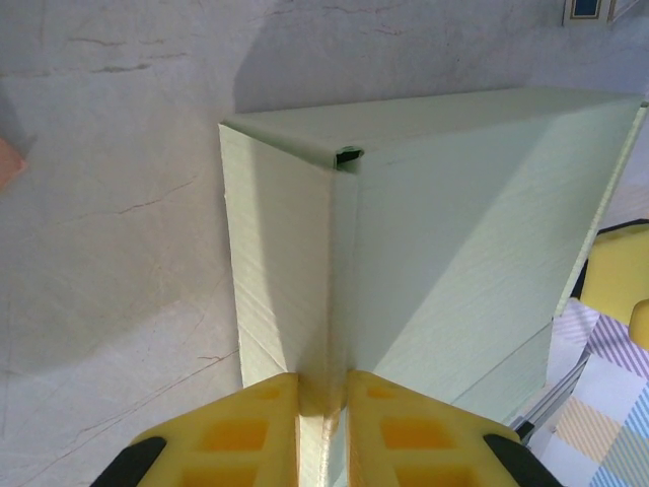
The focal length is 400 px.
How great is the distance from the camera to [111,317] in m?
0.091

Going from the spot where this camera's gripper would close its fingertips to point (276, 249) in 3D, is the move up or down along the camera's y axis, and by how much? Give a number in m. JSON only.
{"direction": "up", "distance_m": 0.034}

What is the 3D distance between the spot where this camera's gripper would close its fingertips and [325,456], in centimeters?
1.5

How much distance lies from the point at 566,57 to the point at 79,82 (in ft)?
0.679

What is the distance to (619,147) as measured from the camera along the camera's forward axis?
15.2 centimetres

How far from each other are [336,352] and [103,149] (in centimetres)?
6.1

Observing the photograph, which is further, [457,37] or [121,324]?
[457,37]

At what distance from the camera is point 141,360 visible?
0.100 metres

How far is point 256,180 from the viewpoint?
82mm

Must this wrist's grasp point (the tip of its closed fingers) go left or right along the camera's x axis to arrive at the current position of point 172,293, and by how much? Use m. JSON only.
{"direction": "left", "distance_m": 0.037}

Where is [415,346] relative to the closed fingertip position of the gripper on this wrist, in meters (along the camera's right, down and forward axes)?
(0.025, -0.008, 0.014)

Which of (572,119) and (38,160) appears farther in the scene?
(572,119)

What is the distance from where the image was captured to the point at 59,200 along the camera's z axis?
0.247 feet

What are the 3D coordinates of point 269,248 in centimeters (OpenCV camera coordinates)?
(-1.1, 0.1, 8.5)

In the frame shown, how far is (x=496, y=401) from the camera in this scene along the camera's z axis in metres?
0.178

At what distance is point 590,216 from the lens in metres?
0.166

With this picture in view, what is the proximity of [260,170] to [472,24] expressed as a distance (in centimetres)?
10.2

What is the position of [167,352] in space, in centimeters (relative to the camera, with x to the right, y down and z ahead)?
(-4.0, 2.8, 10.4)

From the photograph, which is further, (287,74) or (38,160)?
(287,74)

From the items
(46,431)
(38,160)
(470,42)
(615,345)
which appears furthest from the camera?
(615,345)

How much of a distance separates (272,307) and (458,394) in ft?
0.294

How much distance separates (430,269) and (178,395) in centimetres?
7.8

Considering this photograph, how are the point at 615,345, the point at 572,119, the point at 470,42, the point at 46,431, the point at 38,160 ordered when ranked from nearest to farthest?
the point at 38,160
the point at 46,431
the point at 572,119
the point at 470,42
the point at 615,345

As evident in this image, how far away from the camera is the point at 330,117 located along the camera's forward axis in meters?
0.089

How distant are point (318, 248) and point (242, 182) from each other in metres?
0.026

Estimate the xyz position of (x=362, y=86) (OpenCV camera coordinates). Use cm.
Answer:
(1.2, -4.5, 11.3)

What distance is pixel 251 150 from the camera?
8.0 cm
